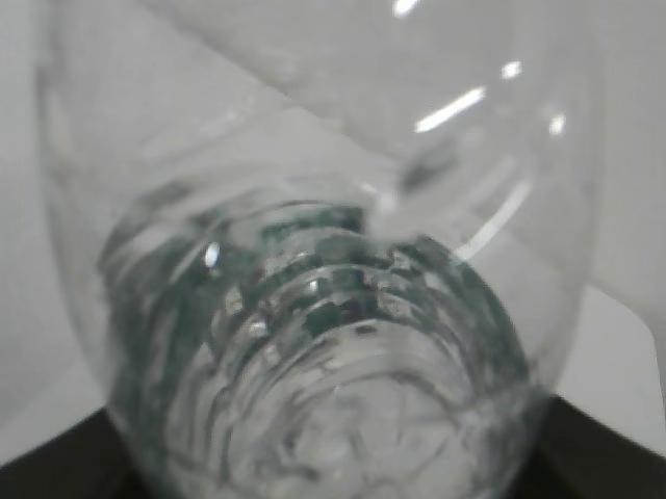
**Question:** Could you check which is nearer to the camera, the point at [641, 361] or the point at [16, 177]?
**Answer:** point at [16, 177]

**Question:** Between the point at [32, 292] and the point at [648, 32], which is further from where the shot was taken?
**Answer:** point at [648, 32]

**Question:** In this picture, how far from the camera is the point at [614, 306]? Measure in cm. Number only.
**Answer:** 54.6

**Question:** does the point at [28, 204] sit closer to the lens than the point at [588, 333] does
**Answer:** Yes

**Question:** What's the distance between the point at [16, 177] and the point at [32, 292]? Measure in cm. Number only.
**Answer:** 9.5

